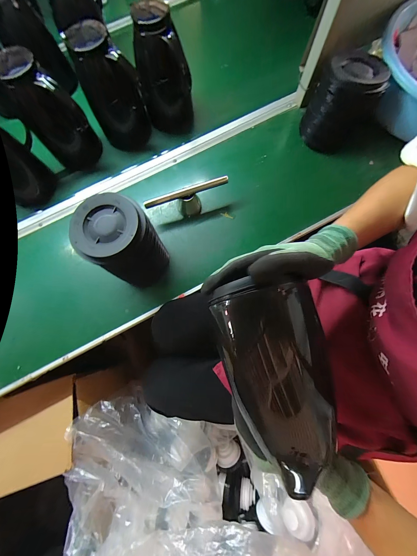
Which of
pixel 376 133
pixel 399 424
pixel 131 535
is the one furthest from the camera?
pixel 376 133

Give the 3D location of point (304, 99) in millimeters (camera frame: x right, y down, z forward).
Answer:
(268, -496, 613)

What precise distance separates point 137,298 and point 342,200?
0.569 m

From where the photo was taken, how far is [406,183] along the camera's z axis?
11.90 inches

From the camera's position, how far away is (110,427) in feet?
1.698

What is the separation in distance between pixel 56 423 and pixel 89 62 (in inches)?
31.23

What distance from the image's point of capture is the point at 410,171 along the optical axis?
0.311 meters

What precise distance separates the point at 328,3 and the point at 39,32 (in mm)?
662

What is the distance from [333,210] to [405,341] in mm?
423

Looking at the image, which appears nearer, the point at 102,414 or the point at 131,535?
the point at 131,535

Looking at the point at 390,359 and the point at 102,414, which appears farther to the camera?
the point at 102,414

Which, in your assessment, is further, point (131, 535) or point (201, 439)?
point (201, 439)

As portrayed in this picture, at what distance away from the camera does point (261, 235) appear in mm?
548

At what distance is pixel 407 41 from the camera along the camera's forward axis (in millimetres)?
566

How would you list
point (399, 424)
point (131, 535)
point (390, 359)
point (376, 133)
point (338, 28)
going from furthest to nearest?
point (376, 133) → point (338, 28) → point (131, 535) → point (399, 424) → point (390, 359)

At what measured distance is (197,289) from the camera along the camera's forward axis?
20.52 inches

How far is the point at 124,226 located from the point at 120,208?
0.032m

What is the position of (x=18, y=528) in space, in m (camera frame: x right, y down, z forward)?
(-0.481, 0.633, 0.557)

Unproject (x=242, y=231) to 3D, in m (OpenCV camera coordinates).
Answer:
(0.086, -0.117, 0.554)

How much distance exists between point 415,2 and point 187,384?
103.1 centimetres

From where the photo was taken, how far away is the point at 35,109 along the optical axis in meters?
0.469

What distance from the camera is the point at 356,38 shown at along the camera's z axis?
0.555 meters

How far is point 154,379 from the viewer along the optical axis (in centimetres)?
45.1
